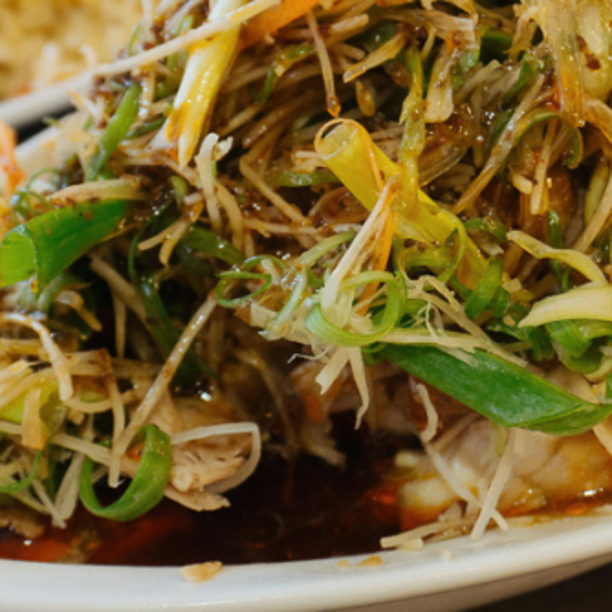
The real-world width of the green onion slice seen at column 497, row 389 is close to 0.010 m.
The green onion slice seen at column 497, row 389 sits 0.239 m from the camera.
